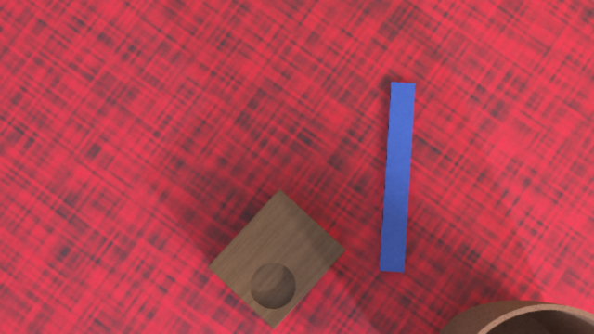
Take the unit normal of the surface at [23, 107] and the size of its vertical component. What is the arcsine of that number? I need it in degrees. 90
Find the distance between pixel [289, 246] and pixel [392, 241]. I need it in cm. 9.2
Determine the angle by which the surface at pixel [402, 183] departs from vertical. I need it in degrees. 90
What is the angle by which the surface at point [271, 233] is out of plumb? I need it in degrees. 90
